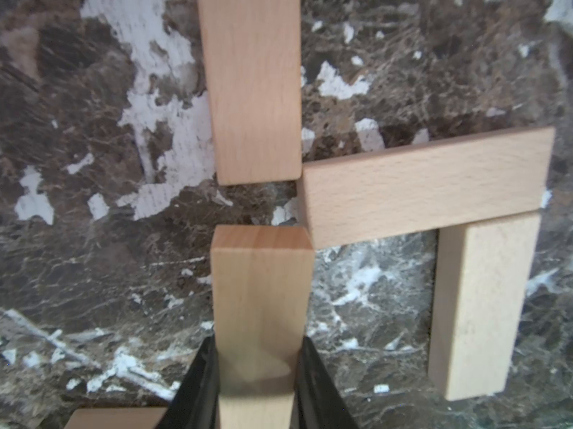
[request] Could you tell me how far apart pixel (517, 178) and pixel (390, 124) really are in mm?
[reply] About 47 mm apart.
[request] Please report the distance between the lens and pixel (517, 178). Report lengths in mm.
[reply] Maybe 97 mm.
[request] How far does pixel (440, 129) lie from the point of view of this shot in mm?
[reply] Maybe 102 mm.
[request] How far back from the lens is pixel (174, 269) in mm?
[reply] Pixel (174, 269) sits about 99 mm away.
[request] Which of pixel (482, 400) and pixel (64, 37) is at the front, depth-wise?
[reply] I'd say pixel (64, 37).
[request] How far is pixel (483, 44) from where the picture was taken in mm?
[reply] I'd estimate 96 mm.
[request] Quick check: how far is pixel (482, 400) from pixel (483, 44) in mm?
[reply] Somewhere around 174 mm.
[request] Estimate how far from the lens pixel (390, 124) is. Report lengths in mm.
[reply] Pixel (390, 124) sits about 98 mm away.
